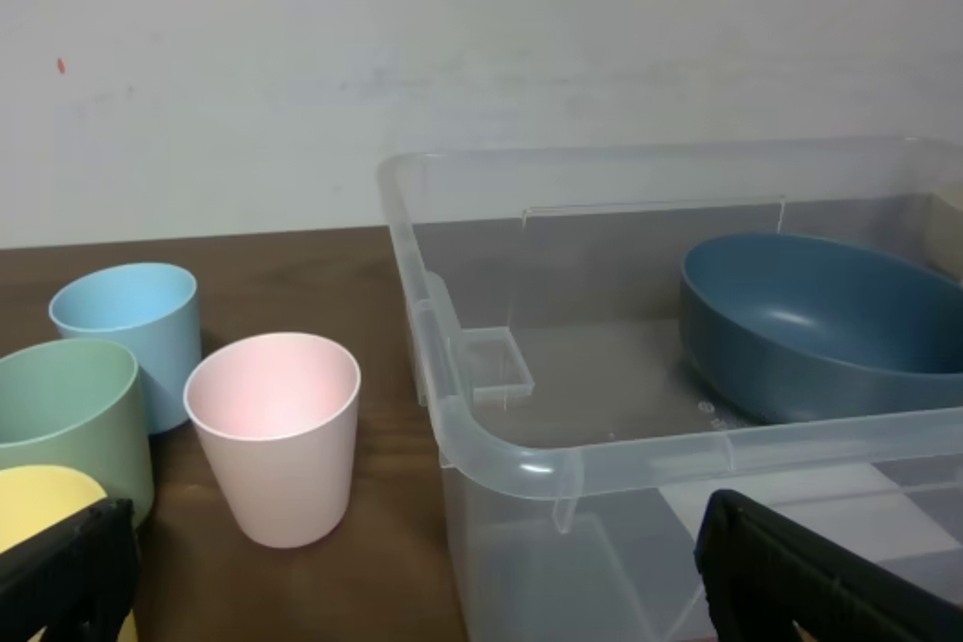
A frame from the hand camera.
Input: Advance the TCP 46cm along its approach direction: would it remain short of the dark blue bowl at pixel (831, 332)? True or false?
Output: False.
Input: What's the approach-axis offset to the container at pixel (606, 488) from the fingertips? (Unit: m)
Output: About 0.04m, forward only.
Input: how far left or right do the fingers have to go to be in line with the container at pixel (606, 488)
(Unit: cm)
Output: 5cm right or so.
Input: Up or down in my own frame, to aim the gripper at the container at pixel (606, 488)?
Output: Move down.
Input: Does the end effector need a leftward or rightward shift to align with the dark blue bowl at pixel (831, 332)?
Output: Hmm, right.
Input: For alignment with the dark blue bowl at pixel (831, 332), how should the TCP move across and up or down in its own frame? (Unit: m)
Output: It's 0.28m right and 0.11m down.
